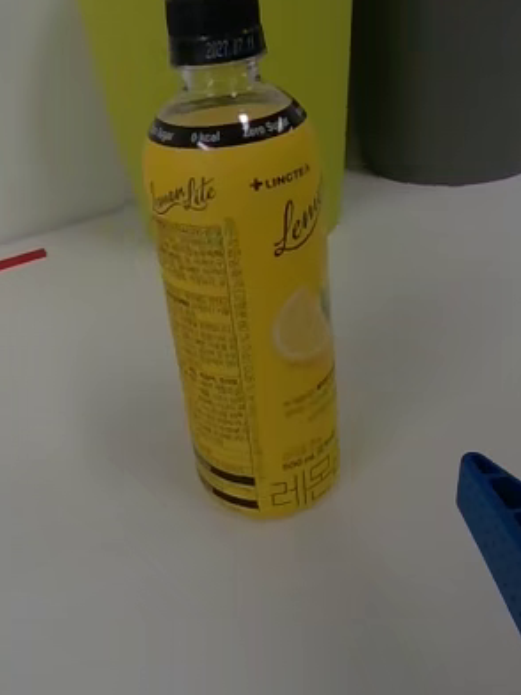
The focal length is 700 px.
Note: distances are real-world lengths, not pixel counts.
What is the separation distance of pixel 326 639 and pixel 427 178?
0.428 m

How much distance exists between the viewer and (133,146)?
476 millimetres

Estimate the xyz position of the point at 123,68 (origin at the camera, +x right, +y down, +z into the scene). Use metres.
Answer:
(-0.089, -0.182, 0.434)

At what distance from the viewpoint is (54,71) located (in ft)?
1.735

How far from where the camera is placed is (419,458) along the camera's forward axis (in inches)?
12.82

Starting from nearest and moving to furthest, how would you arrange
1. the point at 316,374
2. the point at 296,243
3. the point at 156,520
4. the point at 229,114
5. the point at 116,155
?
the point at 229,114, the point at 296,243, the point at 316,374, the point at 156,520, the point at 116,155

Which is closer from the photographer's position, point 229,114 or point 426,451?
point 229,114

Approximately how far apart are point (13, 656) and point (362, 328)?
253mm

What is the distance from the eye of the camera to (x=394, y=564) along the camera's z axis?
0.278 m

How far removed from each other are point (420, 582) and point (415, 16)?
1.342 ft

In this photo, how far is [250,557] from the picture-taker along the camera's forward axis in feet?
0.944

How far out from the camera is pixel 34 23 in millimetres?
504

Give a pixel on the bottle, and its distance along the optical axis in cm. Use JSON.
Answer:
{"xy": [245, 314], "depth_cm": 24.3}

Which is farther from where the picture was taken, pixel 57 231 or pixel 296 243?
pixel 57 231

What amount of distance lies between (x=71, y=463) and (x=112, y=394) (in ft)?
0.180

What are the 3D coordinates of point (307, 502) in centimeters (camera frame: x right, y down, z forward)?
(1.9, 6.5, 30.3)

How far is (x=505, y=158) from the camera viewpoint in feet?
1.860

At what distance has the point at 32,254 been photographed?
0.555 metres
